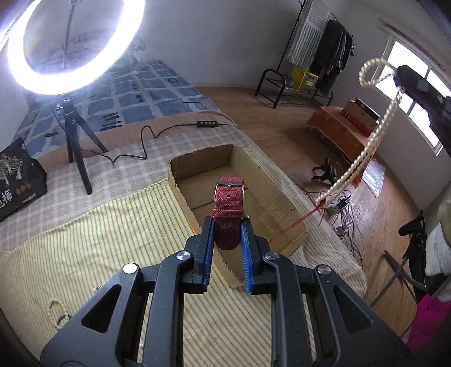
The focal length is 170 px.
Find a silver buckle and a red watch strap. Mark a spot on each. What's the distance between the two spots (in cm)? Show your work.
Silver buckle: at (229, 184), depth ≈ 12.6 cm
Red watch strap: at (227, 213), depth ≈ 11.4 cm
Difference in the image plane ≈ 1.9 cm
Depth difference = 12.6 - 11.4 = 1.2 cm
Straight-line distance = √(difference in the image plane² + depth difference²) = √(1.9² + 1.2²) = 2.2 cm
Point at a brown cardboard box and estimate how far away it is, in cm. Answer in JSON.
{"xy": [351, 107], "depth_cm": 134.4}
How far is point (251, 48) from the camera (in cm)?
153.9
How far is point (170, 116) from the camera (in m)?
0.54
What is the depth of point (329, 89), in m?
1.90
